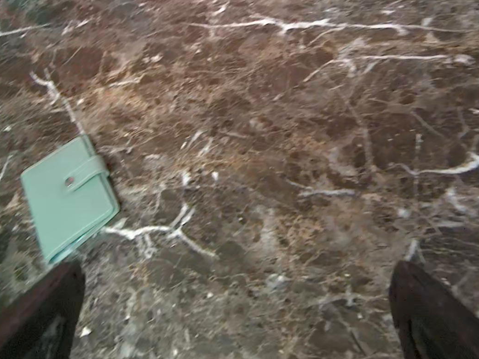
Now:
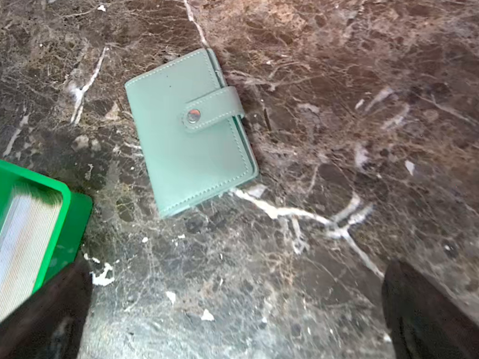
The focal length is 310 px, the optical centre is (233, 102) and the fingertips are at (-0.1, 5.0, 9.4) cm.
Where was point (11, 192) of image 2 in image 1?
out of view
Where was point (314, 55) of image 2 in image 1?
[155, 123]
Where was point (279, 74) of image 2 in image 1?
[133, 140]
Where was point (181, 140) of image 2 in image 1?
[61, 201]
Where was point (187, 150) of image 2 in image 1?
[66, 207]
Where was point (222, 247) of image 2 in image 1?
[96, 273]
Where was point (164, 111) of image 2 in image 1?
[48, 185]
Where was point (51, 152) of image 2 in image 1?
out of view
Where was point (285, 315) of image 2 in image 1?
[141, 307]
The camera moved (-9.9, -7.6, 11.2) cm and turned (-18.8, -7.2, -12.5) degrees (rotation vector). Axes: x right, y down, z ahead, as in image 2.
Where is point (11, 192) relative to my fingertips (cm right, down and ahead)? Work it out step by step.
In image 1: out of view, so can't triangulate
Estimated depth ≈ 23.6 cm
Right of the camera ≈ -17.0 cm
Down from the camera ≈ 6.4 cm
Offset = (right, down, depth) - fingertips = (-17.0, 6.4, 23.6) - (-0.1, 5.0, 9.4) = (-16.9, 1.4, 14.2) cm
Between the fingers? no
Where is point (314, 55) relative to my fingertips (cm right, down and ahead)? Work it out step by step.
In image 1: (155, 123)
Lens distortion: small
Without the rotation = (155, 123) rotated by (18.8, 7.2, 12.5) degrees = (202, 7)
Parallax in x = 202 - 314 = -112 px
Pixels from centre = 202 - 233 = -31 px
Depth = (focal length · move right - pixels from centre · move ahead) / parallax = (310 · (-9.9) - (-31) · 11.2) / (-112) = (-3069 - (-347.2)) / (-112) = -2721.8 / (-112) = 24.3 cm
Right of the camera ≈ 6.4 cm
Down from the camera ≈ -3.4 cm
Offset = (right, down, depth) - fingertips = (6.4, -3.4, 24.3) - (-0.1, 5.0, 9.4) = (6.5, -8.4, 14.9) cm
Between the fingers? no
